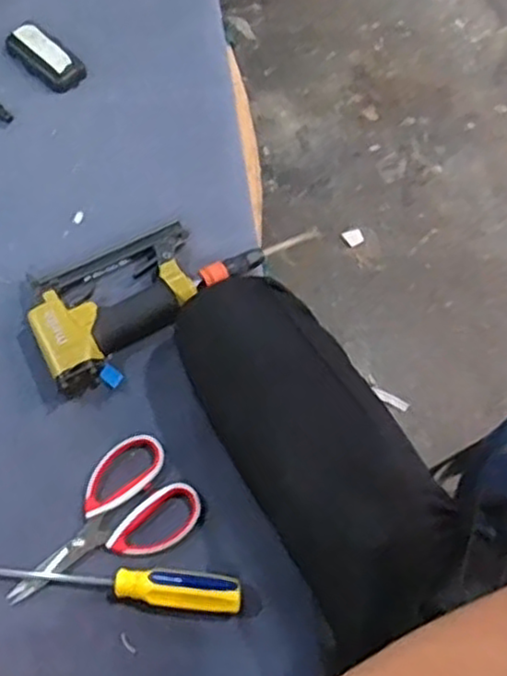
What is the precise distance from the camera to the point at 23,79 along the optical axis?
0.845 metres

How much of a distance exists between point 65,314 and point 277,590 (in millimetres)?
333

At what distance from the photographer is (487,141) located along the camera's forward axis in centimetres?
173.0

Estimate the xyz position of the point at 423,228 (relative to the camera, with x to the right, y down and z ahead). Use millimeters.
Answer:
(394, -258, 1685)

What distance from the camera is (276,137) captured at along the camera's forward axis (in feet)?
5.757

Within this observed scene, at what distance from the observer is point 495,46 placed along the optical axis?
184.5cm

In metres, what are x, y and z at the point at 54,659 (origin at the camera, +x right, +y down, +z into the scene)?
(-0.176, 0.282, 0.639)

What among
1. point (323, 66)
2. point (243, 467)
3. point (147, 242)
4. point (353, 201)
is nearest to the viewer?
point (243, 467)

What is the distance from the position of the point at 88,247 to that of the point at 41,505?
0.282 metres

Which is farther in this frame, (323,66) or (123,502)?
(323,66)

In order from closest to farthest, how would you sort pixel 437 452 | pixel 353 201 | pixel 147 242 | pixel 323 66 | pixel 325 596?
pixel 325 596 → pixel 147 242 → pixel 437 452 → pixel 353 201 → pixel 323 66

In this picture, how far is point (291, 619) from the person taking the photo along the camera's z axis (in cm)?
67.3

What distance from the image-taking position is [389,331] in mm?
1538

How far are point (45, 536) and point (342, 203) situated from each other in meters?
1.190

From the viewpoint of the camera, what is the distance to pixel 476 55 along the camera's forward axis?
6.099 feet

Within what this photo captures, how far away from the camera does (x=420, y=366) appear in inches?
60.65

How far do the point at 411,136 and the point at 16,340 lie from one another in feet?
4.477

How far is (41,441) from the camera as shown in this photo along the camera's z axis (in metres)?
0.708

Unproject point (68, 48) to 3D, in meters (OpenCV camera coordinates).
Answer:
(-0.233, -0.365, 0.859)

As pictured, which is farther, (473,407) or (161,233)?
(473,407)

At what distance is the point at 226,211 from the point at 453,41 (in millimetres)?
1401

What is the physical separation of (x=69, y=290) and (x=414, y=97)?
1.366 m

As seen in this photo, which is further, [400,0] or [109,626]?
[400,0]
